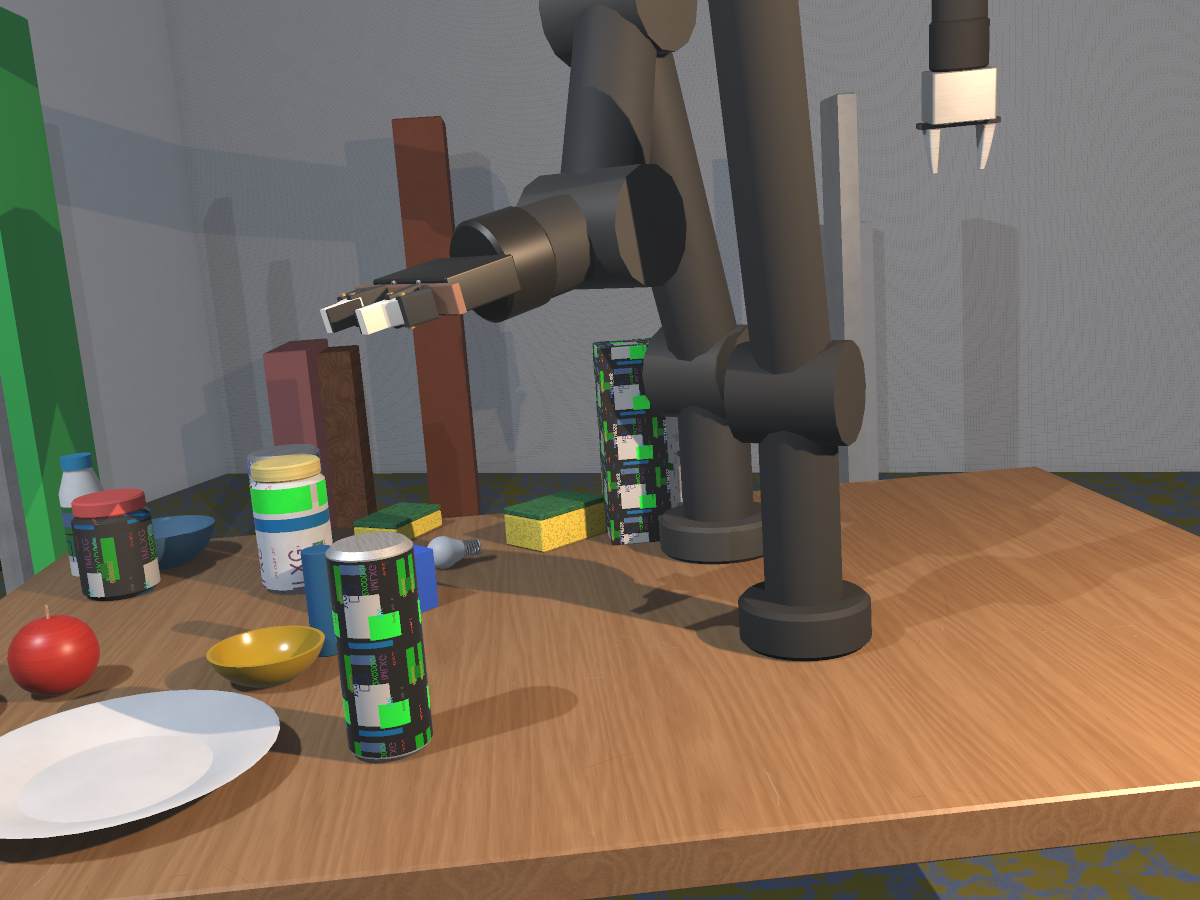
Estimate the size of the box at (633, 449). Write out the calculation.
Real size ≈ 20.3 cm
Edges: (625, 340), (640, 542)
Size in the image = sqrt((640 - 625)^2 + (542 - 340)^2) = 203 px
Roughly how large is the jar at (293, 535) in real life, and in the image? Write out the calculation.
Real size ≈ 12.8 cm
Edges: (283, 455), (301, 592)
Size in the image = sqrt((301 - 283)^2 + (592 - 455)^2) = 138 px
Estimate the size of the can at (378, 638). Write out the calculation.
Real size ≈ 13.9 cm
Edges: (367, 533), (392, 760)
Size in the image = sqrt((392 - 367)^2 + (760 - 533)^2) = 228 px
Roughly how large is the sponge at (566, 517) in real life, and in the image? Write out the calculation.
Real size ≈ 10.5 cm
Edges: (506, 535), (603, 507)
Size in the image = sqrt((603 - 506)^2 + (535 - 507)^2) = 101 px
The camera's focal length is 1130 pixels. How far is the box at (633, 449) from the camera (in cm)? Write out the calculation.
Distance from the camera = focal length * real size / size in the image = 1130 * 20.3 / 203 = 113.0 cm
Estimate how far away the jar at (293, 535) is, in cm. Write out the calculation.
Distance from the camera = focal length * real size / size in the image = 1130 * 12.8 / 138 = 104.8 cm
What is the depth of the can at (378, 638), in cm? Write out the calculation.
Distance from the camera = focal length * real size / size in the image = 1130 * 13.9 / 228 = 68.9 cm
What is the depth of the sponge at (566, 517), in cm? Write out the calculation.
Distance from the camera = focal length * real size / size in the image = 1130 * 10.5 / 101 = 117.5 cm
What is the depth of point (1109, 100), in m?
3.745
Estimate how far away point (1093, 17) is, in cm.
371.1
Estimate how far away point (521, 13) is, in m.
4.288
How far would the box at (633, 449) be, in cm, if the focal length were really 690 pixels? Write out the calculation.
Distance from the camera = focal length * real size / size in the image = 690 * 20.3 / 203 = 69.0 cm
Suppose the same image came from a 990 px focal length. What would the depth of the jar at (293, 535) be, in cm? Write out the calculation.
Distance from the camera = focal length * real size / size in the image = 990 * 12.8 / 138 = 91.8 cm
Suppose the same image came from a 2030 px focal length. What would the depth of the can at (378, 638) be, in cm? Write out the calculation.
Distance from the camera = focal length * real size / size in the image = 2030 * 13.9 / 228 = 123.8 cm
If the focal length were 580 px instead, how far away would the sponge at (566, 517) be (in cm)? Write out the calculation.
Distance from the camera = focal length * real size / size in the image = 580 * 10.5 / 101 = 60.3 cm
